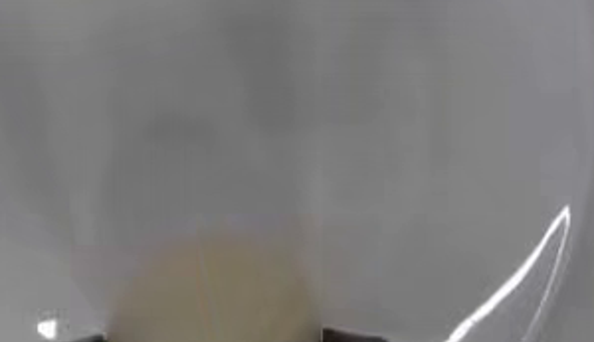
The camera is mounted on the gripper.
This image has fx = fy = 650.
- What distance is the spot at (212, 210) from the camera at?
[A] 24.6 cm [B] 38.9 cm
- [A]
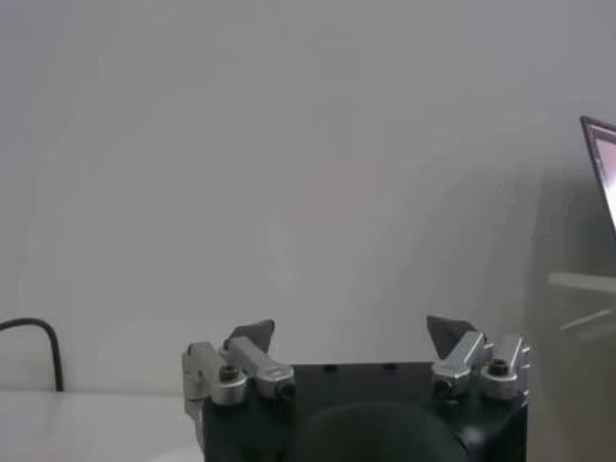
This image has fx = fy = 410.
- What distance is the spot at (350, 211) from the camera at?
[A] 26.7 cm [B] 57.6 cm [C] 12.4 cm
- [B]
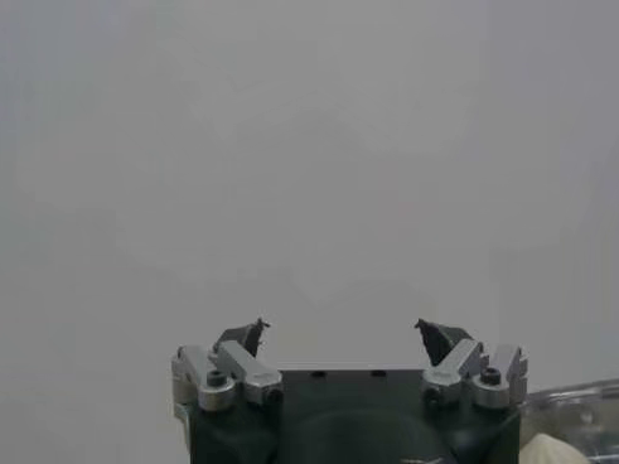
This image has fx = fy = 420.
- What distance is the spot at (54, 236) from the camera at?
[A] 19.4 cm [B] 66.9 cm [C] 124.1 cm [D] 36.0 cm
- [B]
